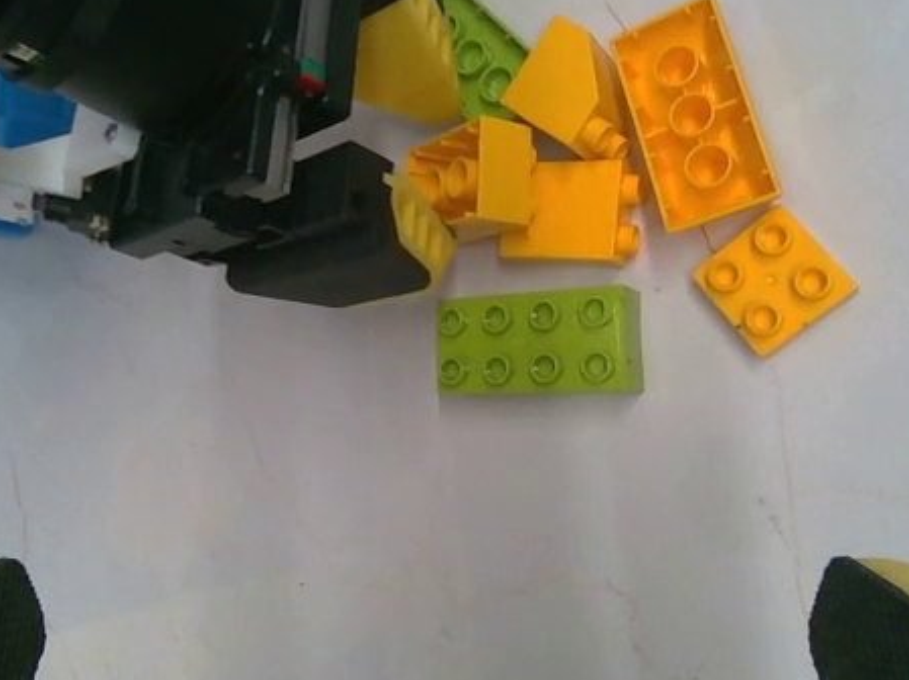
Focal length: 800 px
The true width of the green brick @ (x=555, y=343) is 30 millimeters.
From one end to the other, the green brick @ (x=555, y=343) is roughly 64 millimeters.
